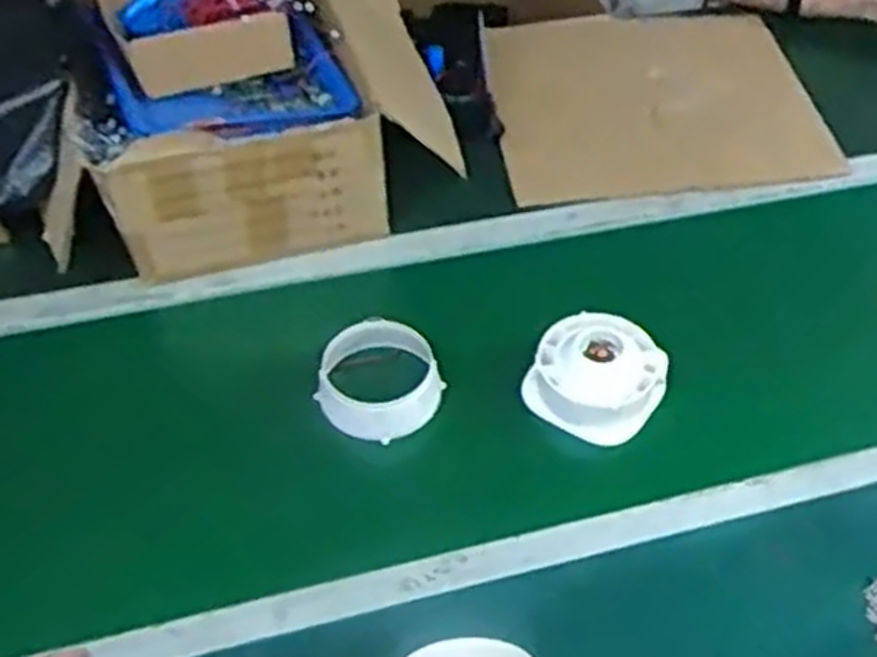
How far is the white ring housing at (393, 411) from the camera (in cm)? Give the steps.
Opposite edges: (317, 384), (446, 384)
Physical span ≈ 13.9 cm
Apparent span = 446 − 317 = 129 px
Focal length ≈ 960 px
Depth = focal length × physical span / apparent span = 960 × 13.9 / 129 = 103.4 cm
